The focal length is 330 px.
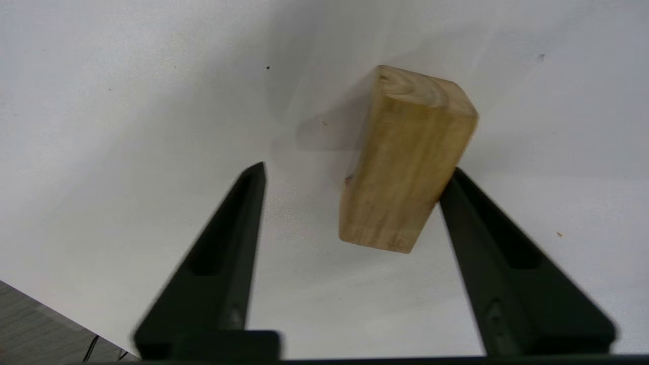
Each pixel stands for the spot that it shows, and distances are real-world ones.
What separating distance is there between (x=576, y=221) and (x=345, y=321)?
14.5cm

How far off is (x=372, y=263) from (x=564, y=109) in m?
0.113

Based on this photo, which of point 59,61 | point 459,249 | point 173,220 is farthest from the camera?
point 173,220

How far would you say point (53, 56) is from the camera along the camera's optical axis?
12.6 centimetres

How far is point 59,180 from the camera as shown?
16.5 cm

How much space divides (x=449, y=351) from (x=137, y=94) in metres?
0.247

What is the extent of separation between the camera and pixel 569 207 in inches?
5.80

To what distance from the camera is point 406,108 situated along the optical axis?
0.096 m

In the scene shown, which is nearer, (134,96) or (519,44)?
(519,44)

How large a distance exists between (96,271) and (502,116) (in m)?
0.247

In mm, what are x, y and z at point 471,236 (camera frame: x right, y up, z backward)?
(42, -15, -96)

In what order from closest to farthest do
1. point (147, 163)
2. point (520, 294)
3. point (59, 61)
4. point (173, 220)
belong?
point (520, 294), point (59, 61), point (147, 163), point (173, 220)

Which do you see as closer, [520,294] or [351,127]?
[520,294]

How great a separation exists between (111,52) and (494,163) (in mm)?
159

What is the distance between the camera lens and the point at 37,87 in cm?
13.5

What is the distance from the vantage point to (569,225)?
0.154 m

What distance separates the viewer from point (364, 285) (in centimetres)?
19.4

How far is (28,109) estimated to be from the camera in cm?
14.2

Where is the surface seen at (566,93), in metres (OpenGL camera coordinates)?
(0.086, 0.034, -0.117)

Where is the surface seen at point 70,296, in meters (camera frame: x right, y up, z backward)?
(-0.184, -0.078, -0.230)

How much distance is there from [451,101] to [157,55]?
0.351ft

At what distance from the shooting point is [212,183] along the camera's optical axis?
15.7cm

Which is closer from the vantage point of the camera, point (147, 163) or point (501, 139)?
point (501, 139)
